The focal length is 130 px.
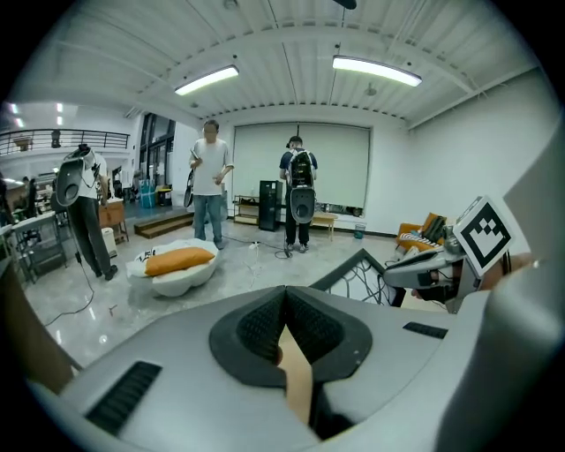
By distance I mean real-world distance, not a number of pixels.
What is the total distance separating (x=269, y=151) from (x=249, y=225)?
2024mm

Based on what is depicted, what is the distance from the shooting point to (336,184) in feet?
10.453

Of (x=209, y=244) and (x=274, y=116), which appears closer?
(x=209, y=244)

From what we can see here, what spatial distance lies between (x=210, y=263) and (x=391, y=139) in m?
4.329

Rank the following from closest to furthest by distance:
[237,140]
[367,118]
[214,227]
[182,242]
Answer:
[182,242]
[214,227]
[367,118]
[237,140]

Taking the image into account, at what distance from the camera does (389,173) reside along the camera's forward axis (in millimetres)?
2692

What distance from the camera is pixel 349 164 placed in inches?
118.04

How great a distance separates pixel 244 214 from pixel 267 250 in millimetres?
1842

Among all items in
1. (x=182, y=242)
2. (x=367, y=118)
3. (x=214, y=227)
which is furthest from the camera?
(x=367, y=118)

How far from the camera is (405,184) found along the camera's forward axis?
263.6 centimetres

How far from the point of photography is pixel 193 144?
339.1 cm

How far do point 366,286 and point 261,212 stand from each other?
2.800m

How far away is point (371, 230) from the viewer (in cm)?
314.9

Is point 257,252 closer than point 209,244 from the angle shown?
No

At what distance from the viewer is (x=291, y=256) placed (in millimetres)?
1922

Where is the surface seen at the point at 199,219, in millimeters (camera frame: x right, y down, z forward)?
(-1275, -76, 1787)

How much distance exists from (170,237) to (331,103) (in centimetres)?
449.4

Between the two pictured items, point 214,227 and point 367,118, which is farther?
point 367,118

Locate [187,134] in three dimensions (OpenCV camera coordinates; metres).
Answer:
(-3.219, -2.976, 3.346)

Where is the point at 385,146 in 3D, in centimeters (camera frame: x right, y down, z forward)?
(244.9, -192.0, 254.1)

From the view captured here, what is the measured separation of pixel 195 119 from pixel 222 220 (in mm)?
3169

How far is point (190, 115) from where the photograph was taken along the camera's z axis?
264.7 cm

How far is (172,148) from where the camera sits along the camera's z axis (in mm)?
3920
